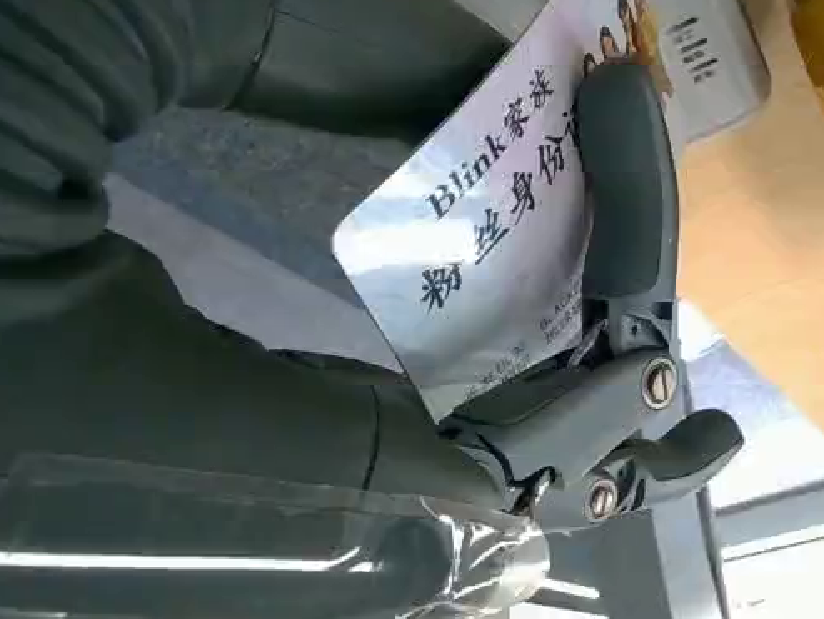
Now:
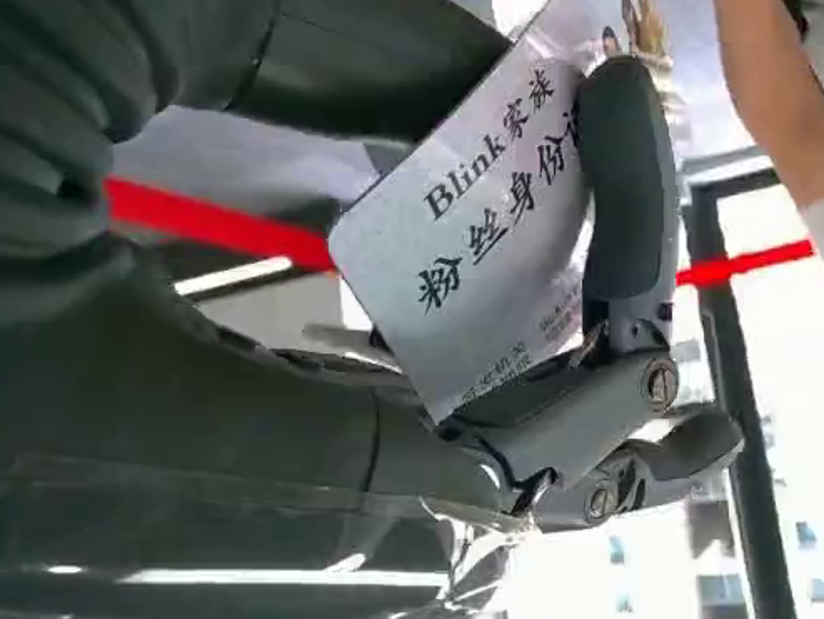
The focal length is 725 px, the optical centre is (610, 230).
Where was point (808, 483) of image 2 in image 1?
out of view
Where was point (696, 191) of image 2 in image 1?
out of view
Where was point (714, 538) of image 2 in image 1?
out of view
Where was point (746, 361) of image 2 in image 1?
out of view
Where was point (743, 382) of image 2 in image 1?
out of view
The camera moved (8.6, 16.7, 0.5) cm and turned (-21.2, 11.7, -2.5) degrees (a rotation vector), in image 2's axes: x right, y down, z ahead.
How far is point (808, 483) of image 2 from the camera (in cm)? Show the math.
Match in image 1: out of view, so can't triangulate
Estimated depth ≈ 298.3 cm
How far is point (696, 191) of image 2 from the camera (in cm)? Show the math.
Match in image 1: out of view, so can't triangulate
Estimated depth ≈ 367.9 cm
